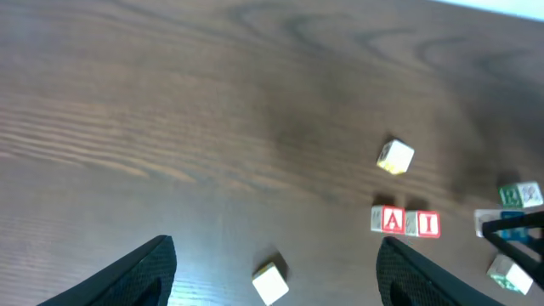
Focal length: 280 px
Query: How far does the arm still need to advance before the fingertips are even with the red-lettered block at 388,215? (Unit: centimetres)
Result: around 19.4 centimetres
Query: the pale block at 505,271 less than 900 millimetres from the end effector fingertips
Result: yep
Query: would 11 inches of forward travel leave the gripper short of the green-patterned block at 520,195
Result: nope
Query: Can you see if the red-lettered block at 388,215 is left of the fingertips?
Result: nope
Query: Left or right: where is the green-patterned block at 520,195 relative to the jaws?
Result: right
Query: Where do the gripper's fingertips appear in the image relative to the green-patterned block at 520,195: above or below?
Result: below
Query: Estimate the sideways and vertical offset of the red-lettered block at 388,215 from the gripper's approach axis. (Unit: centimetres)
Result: right: 13.7 centimetres, down: 14.1 centimetres
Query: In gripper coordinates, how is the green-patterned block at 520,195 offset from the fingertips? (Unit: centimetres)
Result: right: 31.9 centimetres, down: 13.2 centimetres, forward: 22.4 centimetres
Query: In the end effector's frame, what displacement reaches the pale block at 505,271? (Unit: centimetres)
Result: right: 28.4 centimetres, down: 20.6 centimetres, forward: 16.8 centimetres
